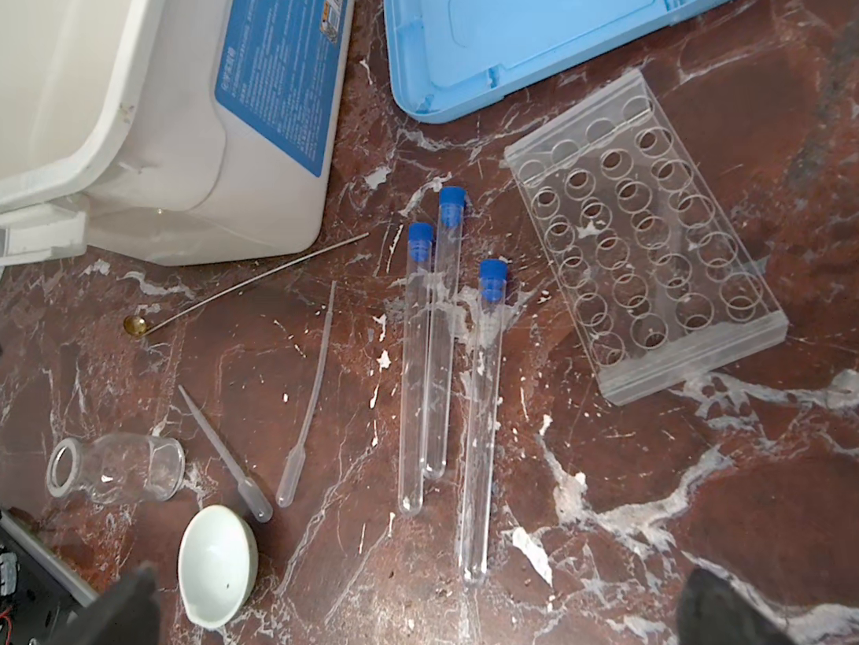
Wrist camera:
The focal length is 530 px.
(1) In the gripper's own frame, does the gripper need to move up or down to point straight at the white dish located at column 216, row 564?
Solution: Shift down.
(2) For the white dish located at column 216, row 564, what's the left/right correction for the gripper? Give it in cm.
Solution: From here, 12.6 cm to the left.
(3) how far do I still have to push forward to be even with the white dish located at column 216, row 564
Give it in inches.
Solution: Roughly 6.9 in.
